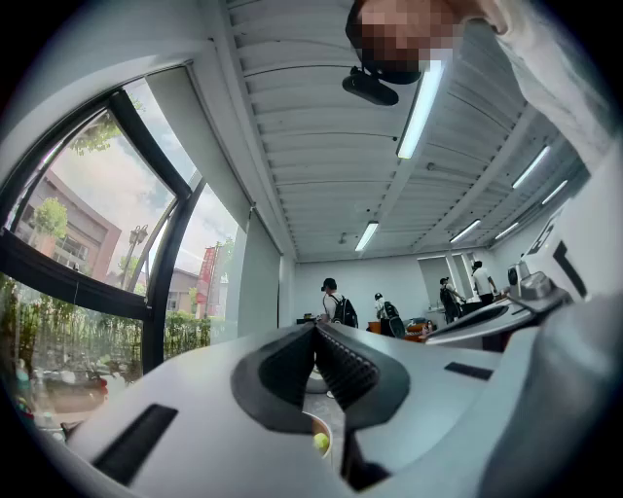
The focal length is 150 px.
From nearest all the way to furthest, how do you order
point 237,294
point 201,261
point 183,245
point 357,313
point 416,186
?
point 183,245, point 201,261, point 237,294, point 416,186, point 357,313

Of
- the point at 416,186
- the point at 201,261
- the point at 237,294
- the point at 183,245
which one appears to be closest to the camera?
the point at 183,245

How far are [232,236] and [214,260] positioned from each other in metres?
0.386

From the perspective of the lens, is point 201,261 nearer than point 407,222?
Yes

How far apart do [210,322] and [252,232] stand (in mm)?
1283

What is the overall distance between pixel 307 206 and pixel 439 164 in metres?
2.353

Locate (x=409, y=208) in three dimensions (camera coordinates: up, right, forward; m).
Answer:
(0.883, 2.039, 2.702)

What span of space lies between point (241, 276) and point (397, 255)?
4.762 meters

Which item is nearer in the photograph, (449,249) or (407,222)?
(407,222)

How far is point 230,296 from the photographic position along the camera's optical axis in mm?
1345

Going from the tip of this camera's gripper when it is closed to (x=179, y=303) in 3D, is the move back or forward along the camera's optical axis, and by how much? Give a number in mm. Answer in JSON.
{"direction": "forward", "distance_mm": 632}

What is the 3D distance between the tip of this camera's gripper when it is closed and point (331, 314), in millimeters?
1882

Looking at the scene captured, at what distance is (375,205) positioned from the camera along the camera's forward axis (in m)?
2.612

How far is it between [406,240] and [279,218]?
12.304 ft

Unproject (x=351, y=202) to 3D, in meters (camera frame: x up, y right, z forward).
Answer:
(0.865, 0.717, 2.535)

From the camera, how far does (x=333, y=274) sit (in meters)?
4.438

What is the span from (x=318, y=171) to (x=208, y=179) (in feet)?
4.651

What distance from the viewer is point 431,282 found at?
405.7cm

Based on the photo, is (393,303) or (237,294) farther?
(393,303)

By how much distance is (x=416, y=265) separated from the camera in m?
4.389

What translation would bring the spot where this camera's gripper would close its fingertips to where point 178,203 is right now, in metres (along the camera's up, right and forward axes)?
(0.385, -0.949, 0.691)

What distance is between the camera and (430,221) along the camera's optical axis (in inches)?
122.16

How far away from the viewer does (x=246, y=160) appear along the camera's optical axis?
141.1cm

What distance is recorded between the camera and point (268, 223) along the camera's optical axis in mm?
2425

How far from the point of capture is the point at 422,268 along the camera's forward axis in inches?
168.95

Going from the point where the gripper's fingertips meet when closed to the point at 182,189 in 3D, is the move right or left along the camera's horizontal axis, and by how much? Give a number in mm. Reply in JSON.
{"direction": "left", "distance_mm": 941}

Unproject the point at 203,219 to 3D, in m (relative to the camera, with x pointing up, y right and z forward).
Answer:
(0.256, -0.883, 1.031)
